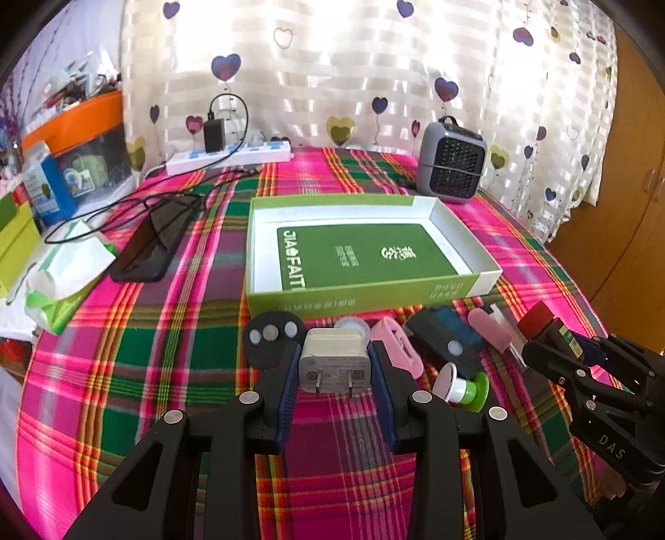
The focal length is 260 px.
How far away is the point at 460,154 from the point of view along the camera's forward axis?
1.070 ft

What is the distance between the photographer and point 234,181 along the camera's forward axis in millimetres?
376

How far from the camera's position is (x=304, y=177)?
39.9 centimetres

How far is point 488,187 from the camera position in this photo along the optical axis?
2.165 feet

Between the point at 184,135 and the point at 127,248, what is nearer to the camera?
the point at 127,248

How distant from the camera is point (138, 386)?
0.14 metres

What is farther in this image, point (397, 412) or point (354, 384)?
point (354, 384)

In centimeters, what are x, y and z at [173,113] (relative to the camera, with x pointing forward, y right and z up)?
(39.6, -35.3, 37.8)

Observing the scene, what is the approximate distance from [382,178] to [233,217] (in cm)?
27.6

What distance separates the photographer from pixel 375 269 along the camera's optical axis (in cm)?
24.8

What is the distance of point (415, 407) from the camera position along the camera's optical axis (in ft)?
0.23

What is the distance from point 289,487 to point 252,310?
123mm

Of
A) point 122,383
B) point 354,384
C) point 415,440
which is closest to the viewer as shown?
point 415,440

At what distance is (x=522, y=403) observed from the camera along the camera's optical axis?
0.502ft

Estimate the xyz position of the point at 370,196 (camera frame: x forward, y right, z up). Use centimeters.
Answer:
(29.2, 4.6, 10.2)

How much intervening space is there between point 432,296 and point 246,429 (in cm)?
19.2

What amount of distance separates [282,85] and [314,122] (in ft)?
0.38
